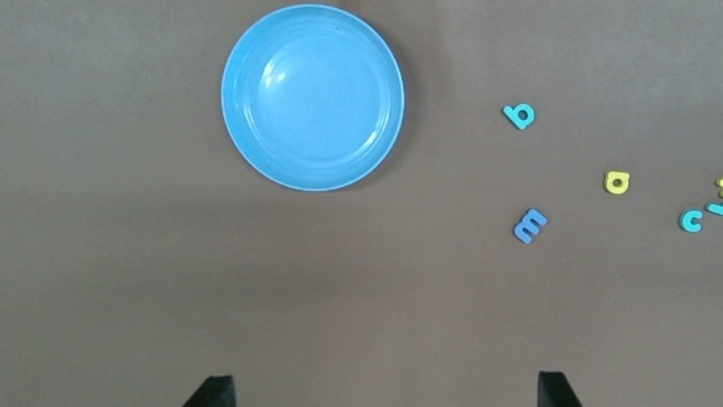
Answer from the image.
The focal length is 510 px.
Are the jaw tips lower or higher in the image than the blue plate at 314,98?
Lower
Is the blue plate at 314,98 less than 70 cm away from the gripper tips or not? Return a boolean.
True
